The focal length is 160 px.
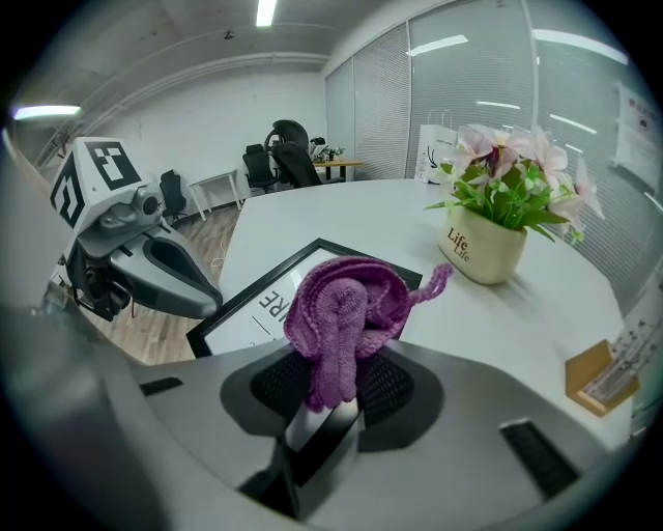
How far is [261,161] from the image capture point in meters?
2.725

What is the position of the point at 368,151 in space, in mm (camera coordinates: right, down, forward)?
(513, -1626, 2051)

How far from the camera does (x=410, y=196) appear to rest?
466mm

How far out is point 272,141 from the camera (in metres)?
2.630

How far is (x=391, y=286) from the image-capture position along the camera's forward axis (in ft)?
0.278

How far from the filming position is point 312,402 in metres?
0.084

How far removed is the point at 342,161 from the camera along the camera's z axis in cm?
181.3

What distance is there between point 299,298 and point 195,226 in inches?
141.47

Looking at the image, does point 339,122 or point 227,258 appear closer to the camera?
point 227,258

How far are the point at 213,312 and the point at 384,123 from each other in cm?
239.8

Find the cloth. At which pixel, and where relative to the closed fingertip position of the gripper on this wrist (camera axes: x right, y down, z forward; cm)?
(348, 312), offset (1.5, -2.6, -2.7)

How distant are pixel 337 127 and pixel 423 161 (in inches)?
113.82

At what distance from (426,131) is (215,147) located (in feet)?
12.208

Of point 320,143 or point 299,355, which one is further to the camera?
point 320,143

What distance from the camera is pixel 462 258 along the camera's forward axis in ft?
0.579

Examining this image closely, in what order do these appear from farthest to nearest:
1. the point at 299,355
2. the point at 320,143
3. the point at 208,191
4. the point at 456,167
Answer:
the point at 208,191, the point at 320,143, the point at 456,167, the point at 299,355

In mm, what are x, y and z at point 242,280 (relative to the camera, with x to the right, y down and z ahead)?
(-118, 26, 186)

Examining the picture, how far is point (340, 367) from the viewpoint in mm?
77
